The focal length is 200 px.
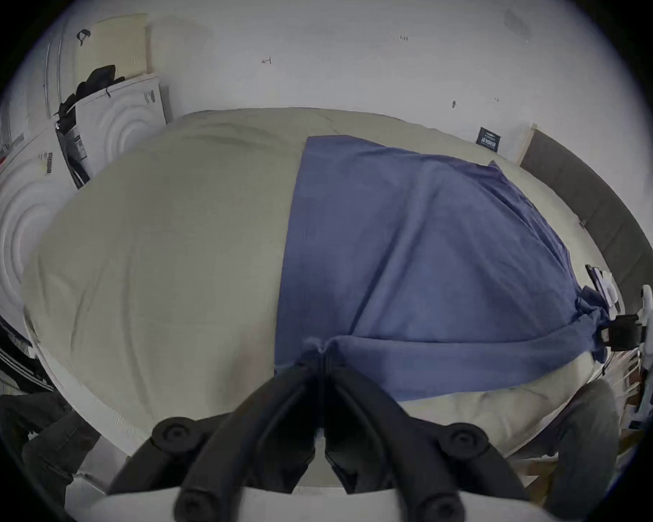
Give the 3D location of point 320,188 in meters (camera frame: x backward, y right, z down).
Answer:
(-0.248, -0.008, -0.092)

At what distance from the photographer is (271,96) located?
31.47 inches

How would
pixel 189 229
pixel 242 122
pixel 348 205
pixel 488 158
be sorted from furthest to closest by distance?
pixel 488 158, pixel 242 122, pixel 348 205, pixel 189 229

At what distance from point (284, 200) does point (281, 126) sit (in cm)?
37.8

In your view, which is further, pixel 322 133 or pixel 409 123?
pixel 409 123

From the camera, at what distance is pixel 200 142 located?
380 mm

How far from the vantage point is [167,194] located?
0.230m

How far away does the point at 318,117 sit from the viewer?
0.588 m

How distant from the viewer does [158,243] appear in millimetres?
171

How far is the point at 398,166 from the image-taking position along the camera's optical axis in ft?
0.980

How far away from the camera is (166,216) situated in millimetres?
199

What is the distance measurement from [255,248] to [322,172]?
6.35 inches

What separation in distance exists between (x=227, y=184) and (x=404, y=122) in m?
0.944

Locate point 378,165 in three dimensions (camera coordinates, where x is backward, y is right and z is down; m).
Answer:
(-0.299, 0.084, -0.153)

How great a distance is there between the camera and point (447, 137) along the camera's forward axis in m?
0.738

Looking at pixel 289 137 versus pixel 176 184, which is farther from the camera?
pixel 289 137

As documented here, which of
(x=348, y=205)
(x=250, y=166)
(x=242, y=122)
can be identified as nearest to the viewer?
(x=348, y=205)

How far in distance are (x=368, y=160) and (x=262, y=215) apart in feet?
0.678

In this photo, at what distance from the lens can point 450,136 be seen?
802 millimetres

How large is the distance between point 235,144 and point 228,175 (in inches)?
6.14

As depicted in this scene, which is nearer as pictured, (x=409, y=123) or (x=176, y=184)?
(x=176, y=184)

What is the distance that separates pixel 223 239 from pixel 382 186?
0.213 metres

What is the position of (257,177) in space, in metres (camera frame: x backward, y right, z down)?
(-0.258, -0.095, -0.116)
